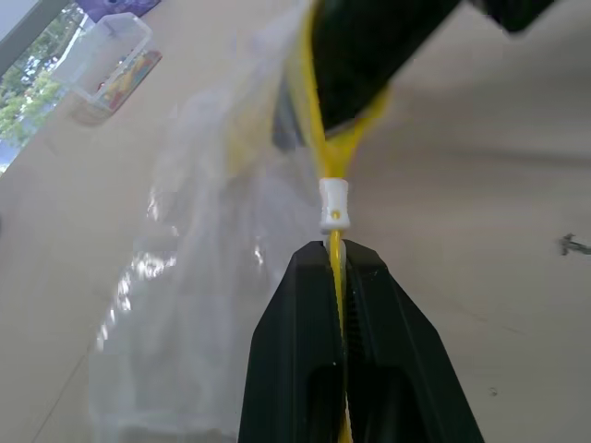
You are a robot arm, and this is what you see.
Operator: Please report the distance between the lens and point <283, 296>. Tell me briefly.
Robot: It's roughly 7.3 centimeters from the lens.
Operator: Camera-to-point <86, 108> range? Tell me briefly.
Robot: Somewhere near 38.3 centimeters.
Operator: Judging from the image, how far is point <283, 296> from point <165, 228>? Tell me briefly.
Robot: It comes to 14.2 centimeters.
Operator: the depth at point <165, 228>? Tell me briefly.
Robot: Roughly 19.8 centimeters.
Operator: Is point <217, 169> farther from the camera than point <369, 294>? True or false?
Robot: True.
Operator: Say the depth of point <333, 264>. Tell me briefly.
Robot: Somewhere near 8.2 centimeters.
Operator: How much distance separates the camera from point <373, 319>? Tell me briefly.
Robot: 6.6 centimeters or so.
